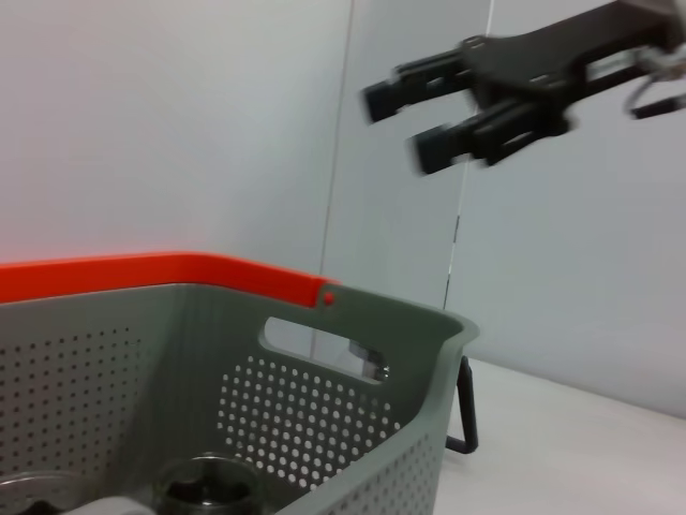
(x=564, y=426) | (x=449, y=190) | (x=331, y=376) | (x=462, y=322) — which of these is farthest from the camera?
(x=449, y=190)

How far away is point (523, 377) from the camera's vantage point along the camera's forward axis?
92.3 centimetres

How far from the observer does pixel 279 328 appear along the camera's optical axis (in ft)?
2.081

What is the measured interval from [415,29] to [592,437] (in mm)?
503

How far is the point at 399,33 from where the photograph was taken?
71.1cm

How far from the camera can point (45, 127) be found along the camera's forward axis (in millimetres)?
400

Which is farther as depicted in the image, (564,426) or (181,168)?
(564,426)

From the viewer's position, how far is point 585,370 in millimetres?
911

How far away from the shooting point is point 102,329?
1.484 ft

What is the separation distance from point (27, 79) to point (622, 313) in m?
0.771

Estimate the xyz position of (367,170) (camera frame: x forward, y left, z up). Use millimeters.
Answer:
(718, -34, 101)

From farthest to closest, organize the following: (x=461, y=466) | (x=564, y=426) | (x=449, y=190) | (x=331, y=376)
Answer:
(x=449, y=190) > (x=564, y=426) > (x=461, y=466) > (x=331, y=376)

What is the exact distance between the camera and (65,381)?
438 mm

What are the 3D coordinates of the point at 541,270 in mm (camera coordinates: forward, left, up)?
(925, -290, -13)

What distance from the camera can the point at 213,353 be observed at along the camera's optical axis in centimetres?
51.2

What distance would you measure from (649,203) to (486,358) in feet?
1.019

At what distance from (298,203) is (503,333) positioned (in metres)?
0.467

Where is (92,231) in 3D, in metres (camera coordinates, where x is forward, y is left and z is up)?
(0.443, 0.164, 0.020)

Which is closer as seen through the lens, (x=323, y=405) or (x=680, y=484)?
(x=323, y=405)

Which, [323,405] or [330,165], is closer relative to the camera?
[323,405]

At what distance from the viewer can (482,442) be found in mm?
697

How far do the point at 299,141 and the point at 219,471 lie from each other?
0.298m
